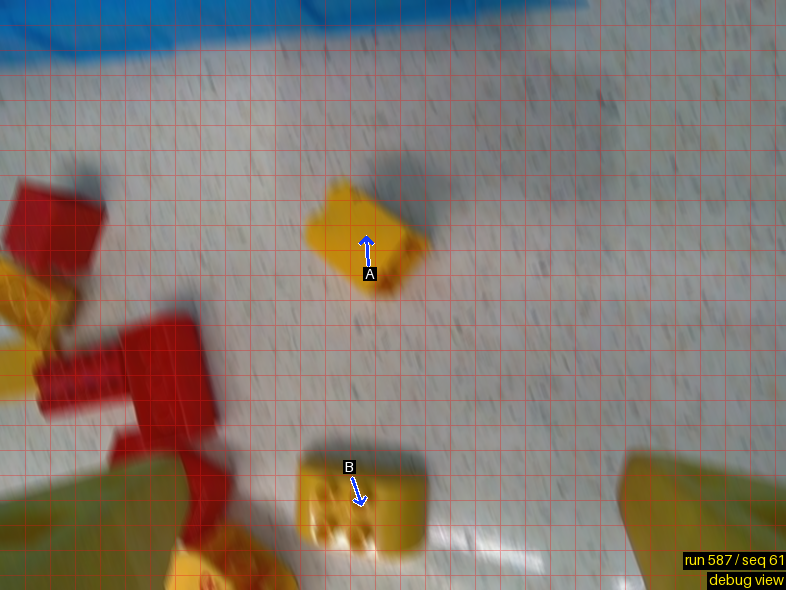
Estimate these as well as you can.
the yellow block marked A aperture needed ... 31 millimetres
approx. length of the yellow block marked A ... 47 millimetres
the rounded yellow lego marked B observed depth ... 205 millimetres
